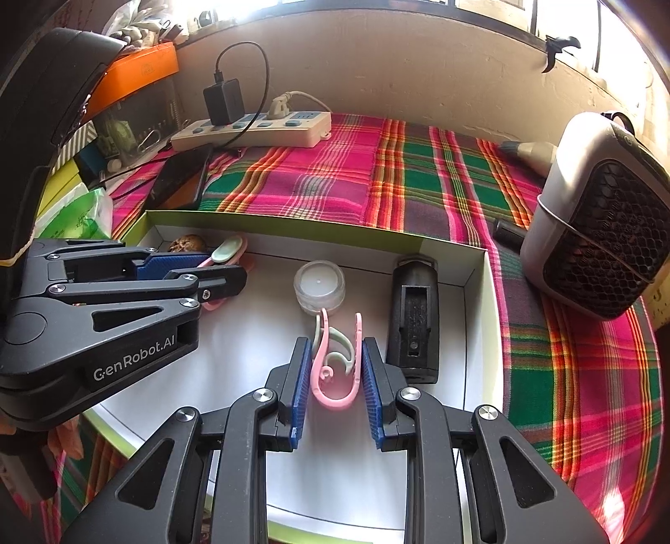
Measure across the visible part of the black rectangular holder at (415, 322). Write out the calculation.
Real span ≈ 2.4 cm
Edge pixels: (389, 319), (439, 319)
Span in pixels = 439 - 389 = 50 px
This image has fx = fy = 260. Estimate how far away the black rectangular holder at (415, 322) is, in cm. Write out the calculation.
Distance = focal length × real span / span in pixels = 260 × 2.4 / 50 = 12.5 cm
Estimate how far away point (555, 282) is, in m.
0.123
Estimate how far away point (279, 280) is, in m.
0.156
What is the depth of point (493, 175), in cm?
24.3
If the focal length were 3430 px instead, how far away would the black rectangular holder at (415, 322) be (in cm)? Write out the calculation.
Distance = focal length × real span / span in pixels = 3430 × 2.4 / 50 = 164.6 cm
